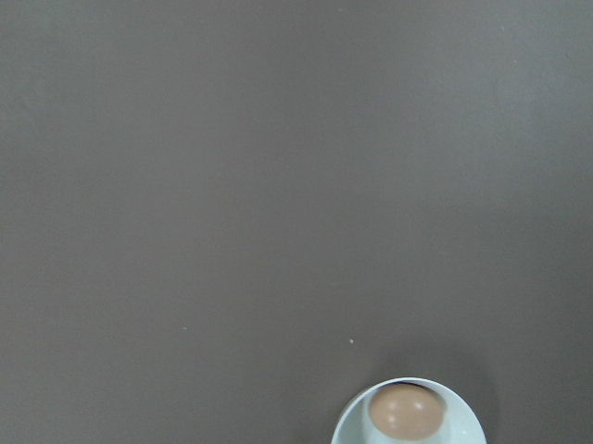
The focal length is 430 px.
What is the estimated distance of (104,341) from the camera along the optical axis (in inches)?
13.48

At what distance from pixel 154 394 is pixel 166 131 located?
0.22m

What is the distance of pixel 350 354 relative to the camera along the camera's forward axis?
365 millimetres

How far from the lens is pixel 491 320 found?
1.264ft

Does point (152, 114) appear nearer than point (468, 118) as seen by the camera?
Yes

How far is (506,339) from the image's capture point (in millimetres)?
384

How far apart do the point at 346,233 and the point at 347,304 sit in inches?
2.46

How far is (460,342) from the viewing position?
0.38m

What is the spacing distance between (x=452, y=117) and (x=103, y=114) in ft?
1.06

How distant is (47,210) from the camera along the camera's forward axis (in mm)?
356

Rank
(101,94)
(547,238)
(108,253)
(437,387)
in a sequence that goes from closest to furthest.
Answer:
1. (437,387)
2. (108,253)
3. (101,94)
4. (547,238)

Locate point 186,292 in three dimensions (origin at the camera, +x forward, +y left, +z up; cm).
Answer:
(35.7, 9.1, -5.7)

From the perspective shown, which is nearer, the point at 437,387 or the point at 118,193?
the point at 437,387

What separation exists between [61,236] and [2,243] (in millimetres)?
46

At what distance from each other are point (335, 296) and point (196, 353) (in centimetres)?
12.4

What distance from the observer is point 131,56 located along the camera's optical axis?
0.39 m

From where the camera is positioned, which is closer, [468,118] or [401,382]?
[401,382]

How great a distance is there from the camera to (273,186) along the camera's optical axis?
38.3cm

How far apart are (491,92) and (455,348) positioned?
0.827ft

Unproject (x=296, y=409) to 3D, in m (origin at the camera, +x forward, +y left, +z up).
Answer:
(0.351, 0.001, -0.151)

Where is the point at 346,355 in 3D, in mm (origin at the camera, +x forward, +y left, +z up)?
(364, -41, -111)

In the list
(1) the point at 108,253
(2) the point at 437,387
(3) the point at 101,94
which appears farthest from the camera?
(3) the point at 101,94

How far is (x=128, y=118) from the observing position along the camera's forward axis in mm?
379
